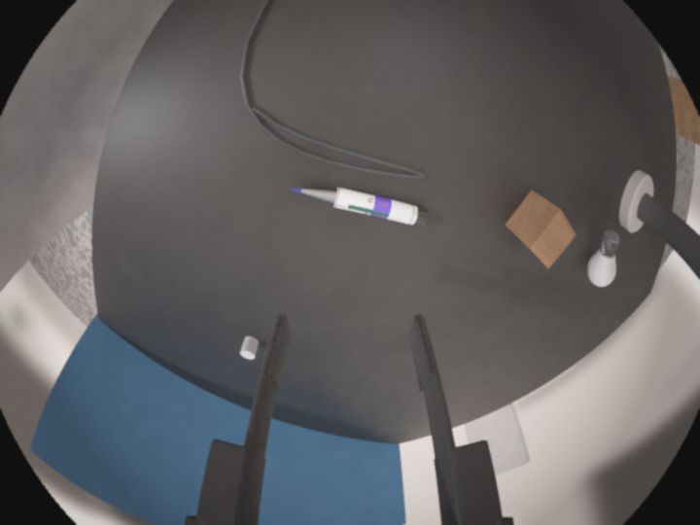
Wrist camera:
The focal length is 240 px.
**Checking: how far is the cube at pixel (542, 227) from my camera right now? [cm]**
Around 14.0cm.

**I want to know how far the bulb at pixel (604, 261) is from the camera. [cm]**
Around 17.0cm.

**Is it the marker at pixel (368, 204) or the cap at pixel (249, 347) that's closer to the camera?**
The marker.

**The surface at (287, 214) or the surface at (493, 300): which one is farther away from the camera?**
The surface at (493, 300).

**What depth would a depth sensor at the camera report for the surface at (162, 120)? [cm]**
Around 12.1cm.

